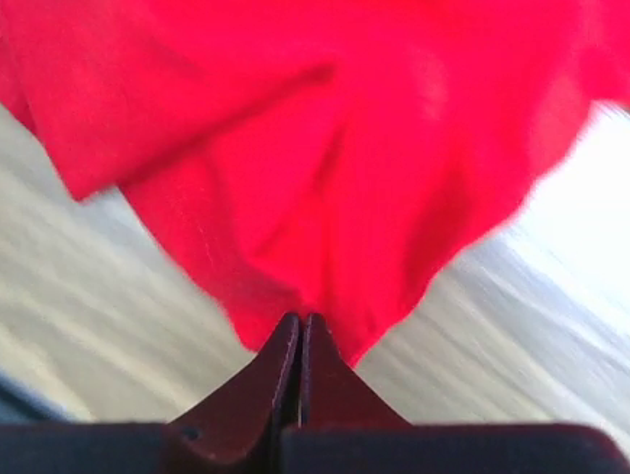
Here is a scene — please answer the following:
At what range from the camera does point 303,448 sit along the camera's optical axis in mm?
33

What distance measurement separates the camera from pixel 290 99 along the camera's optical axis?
14.6cm

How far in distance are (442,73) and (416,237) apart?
4.3 centimetres

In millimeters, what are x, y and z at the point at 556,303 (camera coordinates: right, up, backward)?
(69, -19, -159)

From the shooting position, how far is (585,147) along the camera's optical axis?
0.487 feet

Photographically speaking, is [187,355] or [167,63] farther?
[187,355]

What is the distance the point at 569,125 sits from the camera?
14.5 cm

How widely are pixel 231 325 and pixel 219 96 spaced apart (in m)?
0.06

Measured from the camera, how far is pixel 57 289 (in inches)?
6.41

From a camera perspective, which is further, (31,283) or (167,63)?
(31,283)

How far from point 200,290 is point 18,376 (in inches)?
2.49

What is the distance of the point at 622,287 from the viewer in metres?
0.16

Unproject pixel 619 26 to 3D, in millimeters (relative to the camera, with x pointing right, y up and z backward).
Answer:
(76, 52, -140)

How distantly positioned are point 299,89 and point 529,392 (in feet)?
0.36

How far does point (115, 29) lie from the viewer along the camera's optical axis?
14.0 centimetres

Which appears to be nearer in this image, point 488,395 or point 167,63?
point 167,63

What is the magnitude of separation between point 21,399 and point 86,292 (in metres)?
0.04

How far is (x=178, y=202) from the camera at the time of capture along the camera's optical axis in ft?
0.51

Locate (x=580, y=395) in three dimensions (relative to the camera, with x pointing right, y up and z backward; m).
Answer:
(0.079, -0.047, -0.165)

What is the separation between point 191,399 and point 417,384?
68 mm

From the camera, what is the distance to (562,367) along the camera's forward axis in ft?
0.54
